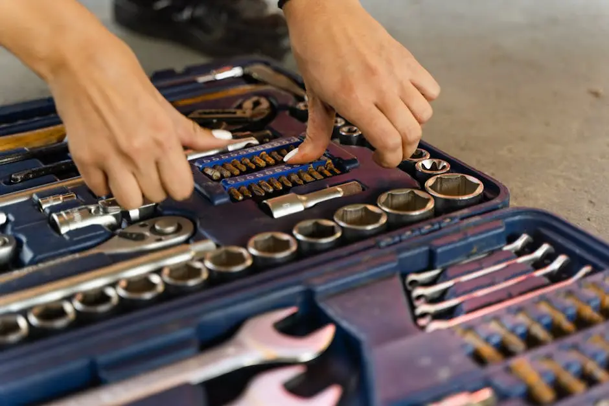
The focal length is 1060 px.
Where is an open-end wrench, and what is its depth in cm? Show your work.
Position in the image: (446, 285)
Endpoints: (412, 296), (553, 248)
Span in the image = sqrt((553 - 412)**2 + (296 - 248)**2) = 149 px
True span ~ 9.0 cm
Distance from the camera = focal length * true span / span in the image = 1060 * 9.0 / 149 = 64.0 cm
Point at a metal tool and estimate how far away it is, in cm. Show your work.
Position in the image: (488, 290)
Endpoints: (416, 315), (567, 261)
Span in the image = sqrt((567 - 416)**2 + (315 - 261)**2) = 160 px
True span ~ 9.5 cm
Distance from the camera = focal length * true span / span in the image = 1060 * 9.5 / 160 = 62.9 cm
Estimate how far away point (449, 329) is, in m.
0.588
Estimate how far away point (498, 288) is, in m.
0.632
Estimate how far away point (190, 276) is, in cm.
63.6
